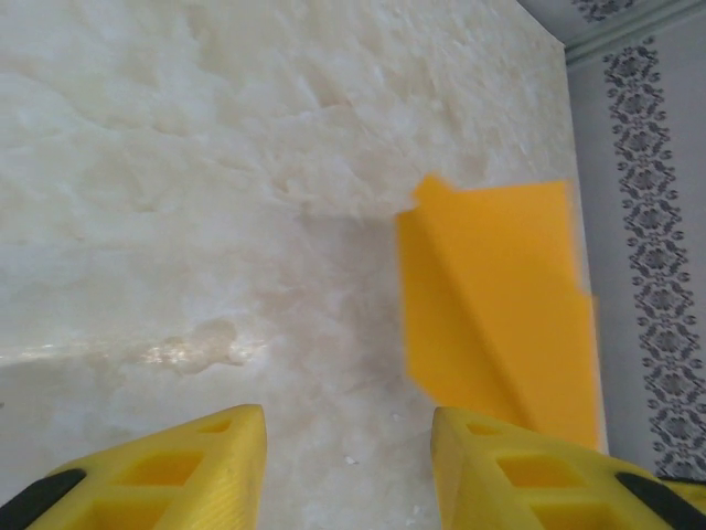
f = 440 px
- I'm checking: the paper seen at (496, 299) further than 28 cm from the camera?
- No.
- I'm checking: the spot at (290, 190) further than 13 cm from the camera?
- Yes.
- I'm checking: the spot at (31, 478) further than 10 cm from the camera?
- Yes.
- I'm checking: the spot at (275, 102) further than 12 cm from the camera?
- Yes.
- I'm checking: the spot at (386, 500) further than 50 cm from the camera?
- No.
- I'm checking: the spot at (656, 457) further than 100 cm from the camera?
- No.
